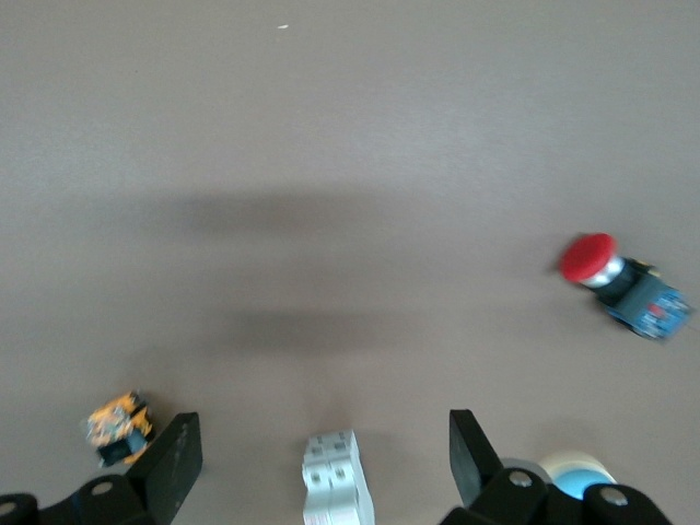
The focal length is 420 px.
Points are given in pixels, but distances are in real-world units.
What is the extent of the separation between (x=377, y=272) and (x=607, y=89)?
19.1 centimetres

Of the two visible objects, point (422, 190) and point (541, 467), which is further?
point (541, 467)

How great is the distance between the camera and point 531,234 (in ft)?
0.95

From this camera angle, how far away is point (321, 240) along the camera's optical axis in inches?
11.71

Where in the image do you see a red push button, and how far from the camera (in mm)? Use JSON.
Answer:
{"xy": [623, 287], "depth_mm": 268}

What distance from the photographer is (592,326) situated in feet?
1.00

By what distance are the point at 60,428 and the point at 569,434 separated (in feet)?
1.31

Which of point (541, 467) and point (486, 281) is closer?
point (486, 281)

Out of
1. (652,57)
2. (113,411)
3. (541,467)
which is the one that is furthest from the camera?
(541,467)

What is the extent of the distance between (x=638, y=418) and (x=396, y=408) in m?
0.18

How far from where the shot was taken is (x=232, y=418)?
1.075ft

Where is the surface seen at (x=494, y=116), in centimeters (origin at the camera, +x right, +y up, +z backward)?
(9.3, 9.7, -27.6)

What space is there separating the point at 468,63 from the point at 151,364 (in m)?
0.31

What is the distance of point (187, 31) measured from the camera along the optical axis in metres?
0.27

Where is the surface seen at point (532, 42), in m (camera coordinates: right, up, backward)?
(0.114, 0.141, -0.266)

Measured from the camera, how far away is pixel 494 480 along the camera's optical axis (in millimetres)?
104

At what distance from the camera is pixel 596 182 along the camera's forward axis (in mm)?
281

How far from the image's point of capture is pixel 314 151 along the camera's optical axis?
285 mm
